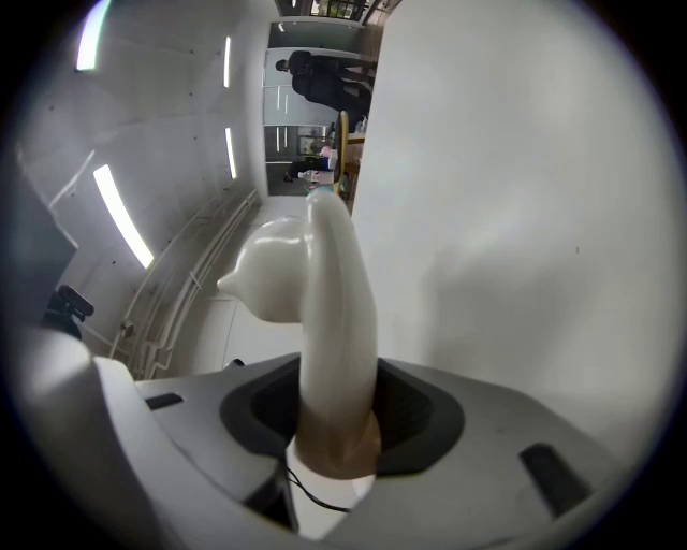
Query: In this picture, how far from the camera is point (240, 198)? (in m)
Result: 4.44
Query: Depth of point (212, 339) from the viewer? (in m)
Result: 1.95
Query: Please compute the straight-line distance between point (240, 198) and point (233, 202). (in m)
Result: 0.32
Query: Point (233, 202) — depth? (in m)
Result: 4.23
Query: Is point (386, 290) in excess of 0.4 meters from the lens?
Result: no
Query: Which is the more distant of point (446, 172) and point (201, 263)?
Result: point (201, 263)
Query: Could you estimate how far point (248, 202) is from the camera? (in m)
Result: 4.09
